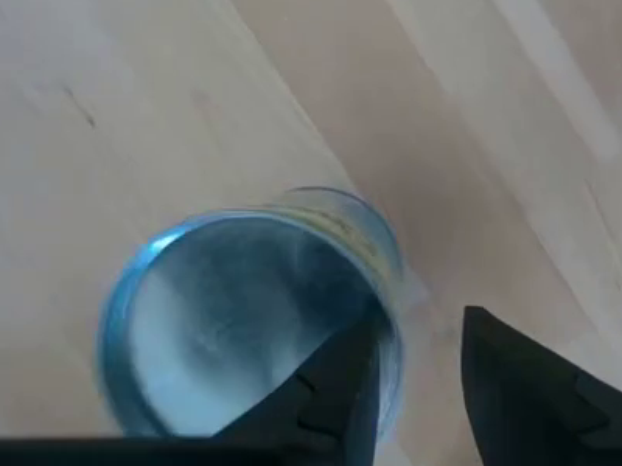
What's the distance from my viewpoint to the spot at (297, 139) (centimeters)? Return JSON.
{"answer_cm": 20.0}

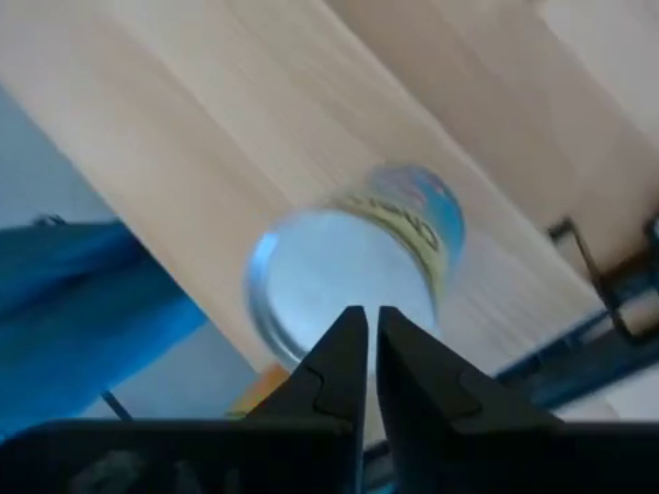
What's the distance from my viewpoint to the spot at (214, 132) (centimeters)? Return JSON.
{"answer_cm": 26.3}

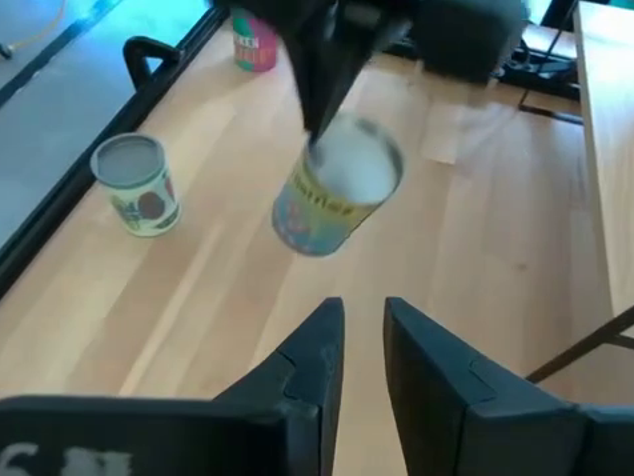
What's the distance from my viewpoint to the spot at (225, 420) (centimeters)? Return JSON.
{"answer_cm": 3.5}

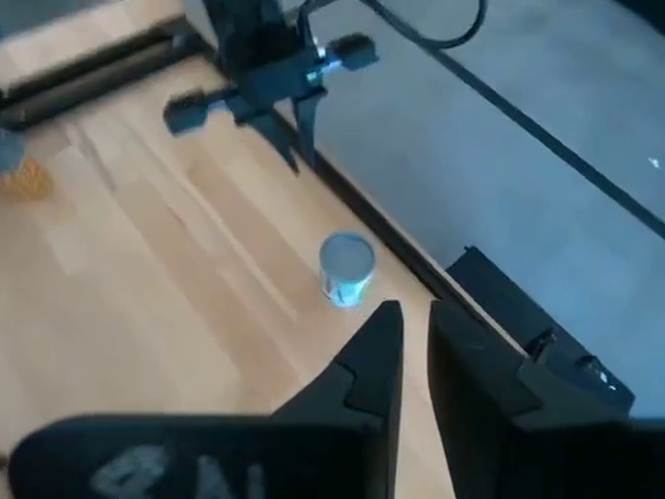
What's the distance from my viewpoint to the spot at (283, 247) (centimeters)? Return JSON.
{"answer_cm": 60.3}

